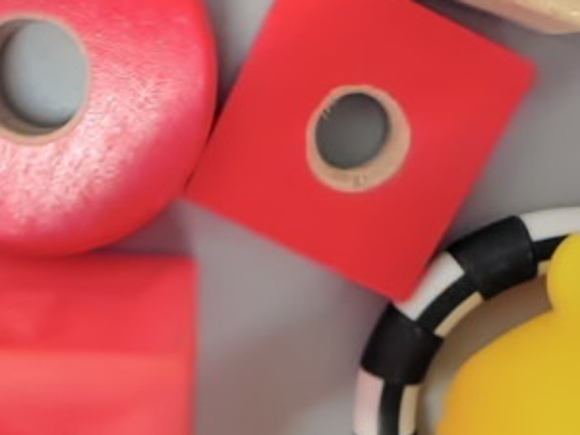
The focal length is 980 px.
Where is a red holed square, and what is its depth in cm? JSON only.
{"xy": [341, 37], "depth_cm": 12.7}
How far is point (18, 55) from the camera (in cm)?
13.8
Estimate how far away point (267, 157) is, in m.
0.13
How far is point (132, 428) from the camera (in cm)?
9.9
